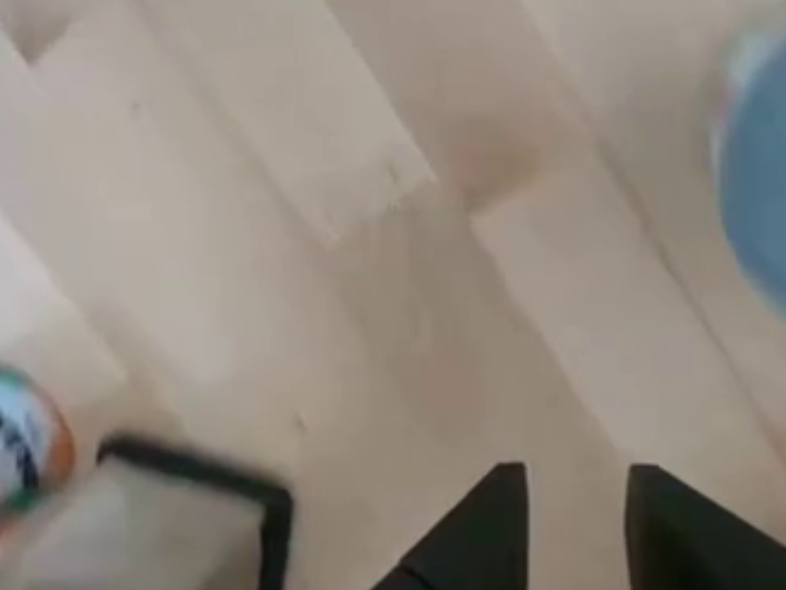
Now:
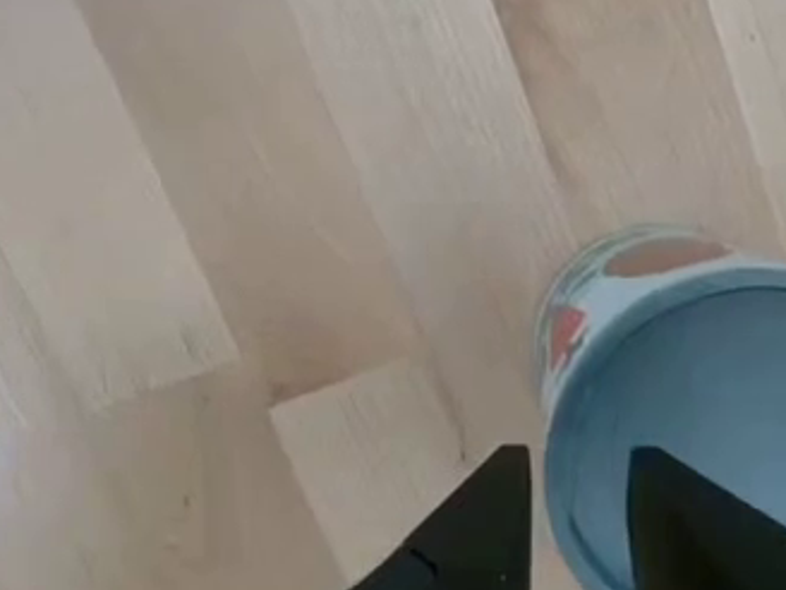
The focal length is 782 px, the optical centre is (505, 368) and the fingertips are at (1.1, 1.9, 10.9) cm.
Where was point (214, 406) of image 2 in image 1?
[421, 217]
